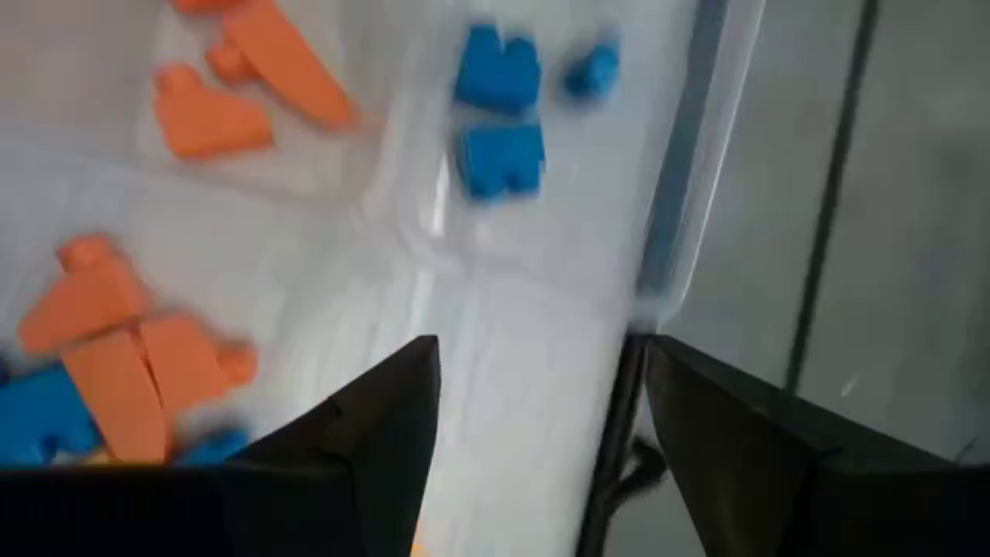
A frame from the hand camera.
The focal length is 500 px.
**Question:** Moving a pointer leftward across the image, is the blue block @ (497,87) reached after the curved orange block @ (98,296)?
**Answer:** no

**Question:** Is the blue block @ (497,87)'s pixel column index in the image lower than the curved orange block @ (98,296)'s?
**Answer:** no

